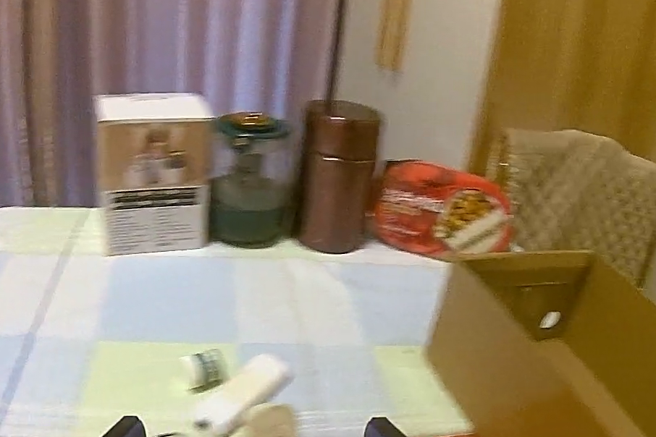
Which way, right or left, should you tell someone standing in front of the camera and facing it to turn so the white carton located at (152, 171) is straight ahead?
right
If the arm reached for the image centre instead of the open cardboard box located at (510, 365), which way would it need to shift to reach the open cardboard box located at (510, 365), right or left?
right
